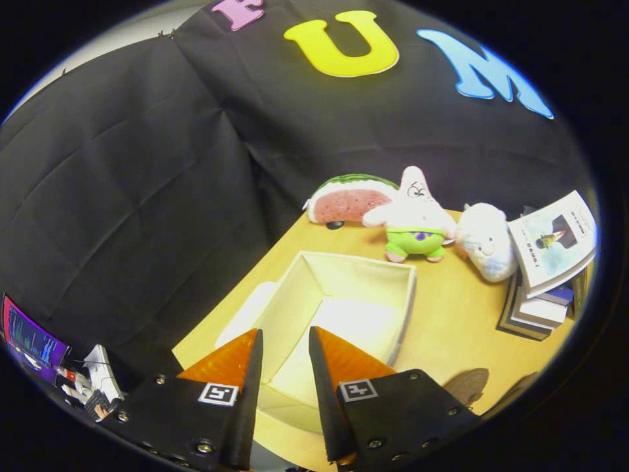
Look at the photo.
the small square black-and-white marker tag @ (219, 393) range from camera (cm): 5.5
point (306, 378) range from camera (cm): 31.0
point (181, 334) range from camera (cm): 74.6
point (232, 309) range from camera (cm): 51.7
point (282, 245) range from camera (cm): 67.9
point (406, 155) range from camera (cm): 57.5
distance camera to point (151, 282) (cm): 64.3
